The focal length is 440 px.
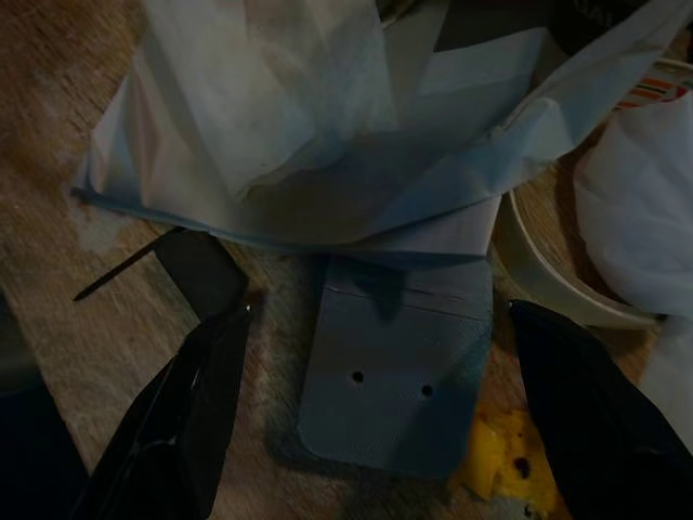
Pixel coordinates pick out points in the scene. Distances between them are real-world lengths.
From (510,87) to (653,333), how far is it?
8.3cm

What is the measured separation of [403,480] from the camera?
4.96 inches

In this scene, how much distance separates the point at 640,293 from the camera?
11.6 cm

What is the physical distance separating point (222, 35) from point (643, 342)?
167 millimetres

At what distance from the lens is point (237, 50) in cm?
14.9

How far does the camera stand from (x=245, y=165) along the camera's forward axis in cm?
13.7

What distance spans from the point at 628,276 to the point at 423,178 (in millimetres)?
61

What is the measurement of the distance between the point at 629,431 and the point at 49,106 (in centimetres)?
19.5

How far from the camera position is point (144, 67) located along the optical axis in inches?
6.11

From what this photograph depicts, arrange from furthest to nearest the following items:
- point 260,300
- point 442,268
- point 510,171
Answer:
point 260,300, point 442,268, point 510,171

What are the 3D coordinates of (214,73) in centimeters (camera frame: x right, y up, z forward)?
(-4.5, 6.1, 14.7)

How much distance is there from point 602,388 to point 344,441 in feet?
0.21

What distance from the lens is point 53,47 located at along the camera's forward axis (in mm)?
166

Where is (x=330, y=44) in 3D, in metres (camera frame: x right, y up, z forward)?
(-0.005, 0.064, 0.134)

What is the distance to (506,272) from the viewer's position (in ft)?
0.45

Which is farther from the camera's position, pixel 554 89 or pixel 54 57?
pixel 54 57

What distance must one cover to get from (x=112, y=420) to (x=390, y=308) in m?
0.09

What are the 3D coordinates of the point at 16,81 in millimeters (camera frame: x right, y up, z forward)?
(-123, 64, 163)

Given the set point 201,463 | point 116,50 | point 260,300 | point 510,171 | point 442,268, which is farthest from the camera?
point 116,50

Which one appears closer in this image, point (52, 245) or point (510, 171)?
point (510, 171)

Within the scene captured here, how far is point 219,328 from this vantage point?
93 millimetres

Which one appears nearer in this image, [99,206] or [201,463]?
[201,463]

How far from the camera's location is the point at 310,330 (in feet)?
0.45
